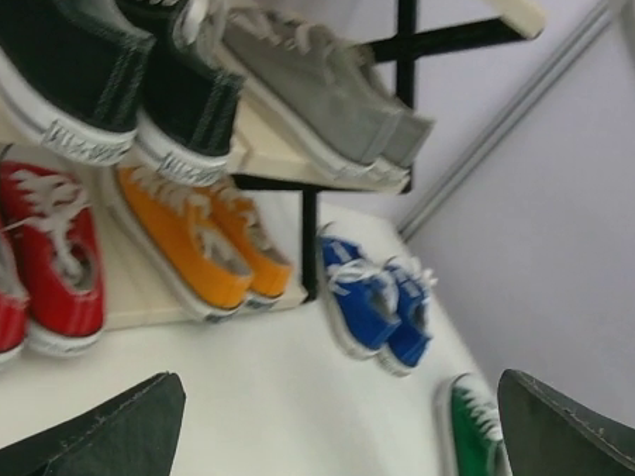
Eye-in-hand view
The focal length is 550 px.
To be in line with the black shoe at (64, 59), the fingertips should slide 138 mm left.
The black shoe at (64, 59) lies ahead of the gripper tips, along the gripper axis, by 190 mm.
